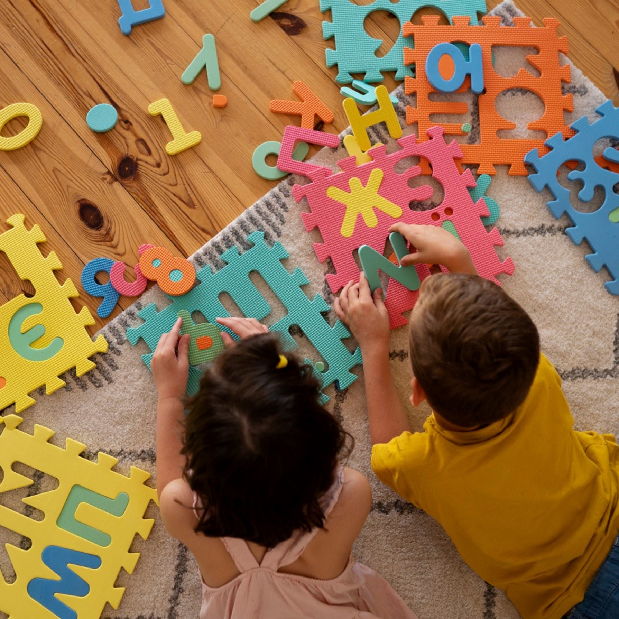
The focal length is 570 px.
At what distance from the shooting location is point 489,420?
0.74 m

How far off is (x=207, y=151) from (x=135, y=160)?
14cm

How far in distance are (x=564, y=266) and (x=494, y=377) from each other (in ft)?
1.64

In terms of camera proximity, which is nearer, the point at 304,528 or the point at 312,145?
the point at 304,528

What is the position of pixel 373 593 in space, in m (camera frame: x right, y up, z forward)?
(0.11, -0.47, 0.94)

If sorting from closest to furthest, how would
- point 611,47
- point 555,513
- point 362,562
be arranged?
point 555,513, point 362,562, point 611,47

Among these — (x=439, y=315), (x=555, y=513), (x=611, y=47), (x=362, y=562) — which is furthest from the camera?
(x=611, y=47)

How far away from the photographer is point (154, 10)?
1127 mm

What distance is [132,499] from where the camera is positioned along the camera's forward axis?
992mm

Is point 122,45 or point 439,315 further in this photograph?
point 122,45

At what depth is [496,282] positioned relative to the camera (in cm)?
106

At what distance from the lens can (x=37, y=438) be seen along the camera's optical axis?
100 centimetres

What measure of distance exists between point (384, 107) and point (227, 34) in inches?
13.9

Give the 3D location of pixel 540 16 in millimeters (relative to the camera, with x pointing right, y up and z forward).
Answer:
(481, 610, 1179)

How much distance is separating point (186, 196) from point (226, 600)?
71 cm

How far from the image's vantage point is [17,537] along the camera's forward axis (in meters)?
0.98

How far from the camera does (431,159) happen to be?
109 cm

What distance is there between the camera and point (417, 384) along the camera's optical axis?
755 millimetres

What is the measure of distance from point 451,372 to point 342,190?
48 cm

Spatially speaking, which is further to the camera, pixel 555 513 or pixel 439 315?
pixel 555 513

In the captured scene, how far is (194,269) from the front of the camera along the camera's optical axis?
1.04 metres

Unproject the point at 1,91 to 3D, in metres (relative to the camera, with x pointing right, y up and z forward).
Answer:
(-0.60, 0.43, 1.11)

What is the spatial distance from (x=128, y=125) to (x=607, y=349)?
1014mm
